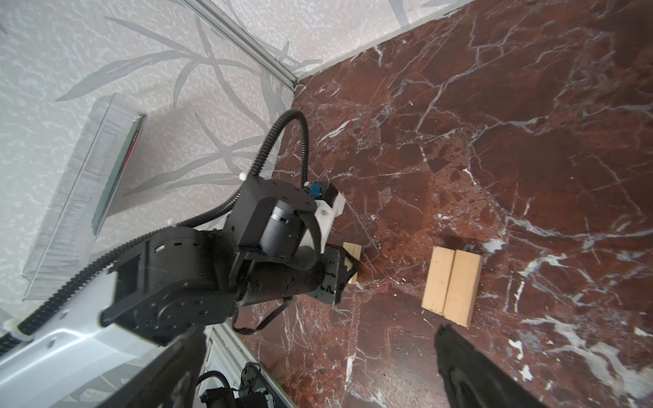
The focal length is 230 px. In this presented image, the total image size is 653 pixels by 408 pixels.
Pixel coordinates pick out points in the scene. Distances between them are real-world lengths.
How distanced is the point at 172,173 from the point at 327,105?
0.428 metres

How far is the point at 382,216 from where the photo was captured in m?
0.396

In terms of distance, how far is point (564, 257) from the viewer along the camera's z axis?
0.238 m

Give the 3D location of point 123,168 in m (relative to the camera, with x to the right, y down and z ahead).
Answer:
(-0.371, -0.066, 0.437)

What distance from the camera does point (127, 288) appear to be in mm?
179

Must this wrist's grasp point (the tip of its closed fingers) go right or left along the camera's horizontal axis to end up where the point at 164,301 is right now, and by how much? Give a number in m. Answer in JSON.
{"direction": "left", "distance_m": 0.113}

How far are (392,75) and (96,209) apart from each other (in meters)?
0.628

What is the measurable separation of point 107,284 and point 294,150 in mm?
503

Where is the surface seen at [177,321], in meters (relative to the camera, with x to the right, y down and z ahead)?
(-0.110, 0.085, 0.180)

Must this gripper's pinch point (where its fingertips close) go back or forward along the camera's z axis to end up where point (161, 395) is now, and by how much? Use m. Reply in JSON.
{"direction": "back", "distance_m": 0.026}

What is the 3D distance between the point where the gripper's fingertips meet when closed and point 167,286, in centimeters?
13.5

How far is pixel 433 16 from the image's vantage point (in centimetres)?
43.2

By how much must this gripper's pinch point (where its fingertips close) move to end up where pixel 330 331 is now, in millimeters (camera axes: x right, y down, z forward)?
(22, 160, 315)

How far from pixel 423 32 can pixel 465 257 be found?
15.73 inches

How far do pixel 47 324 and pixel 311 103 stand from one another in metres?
0.610

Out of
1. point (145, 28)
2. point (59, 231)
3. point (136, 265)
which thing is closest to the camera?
point (136, 265)

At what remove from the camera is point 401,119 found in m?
0.418

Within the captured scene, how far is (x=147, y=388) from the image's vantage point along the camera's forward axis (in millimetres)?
64

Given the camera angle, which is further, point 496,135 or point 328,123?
point 328,123

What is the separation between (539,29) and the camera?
304 mm

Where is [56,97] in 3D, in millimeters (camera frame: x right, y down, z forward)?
(-510, -198, 446)

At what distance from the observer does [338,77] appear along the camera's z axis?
0.583 m

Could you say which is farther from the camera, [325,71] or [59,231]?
[325,71]

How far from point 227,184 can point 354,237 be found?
442mm

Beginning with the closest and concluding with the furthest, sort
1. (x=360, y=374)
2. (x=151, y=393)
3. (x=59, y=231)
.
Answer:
1. (x=151, y=393)
2. (x=360, y=374)
3. (x=59, y=231)

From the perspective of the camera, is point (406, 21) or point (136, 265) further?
point (406, 21)

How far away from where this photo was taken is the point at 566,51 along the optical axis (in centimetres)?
27.9
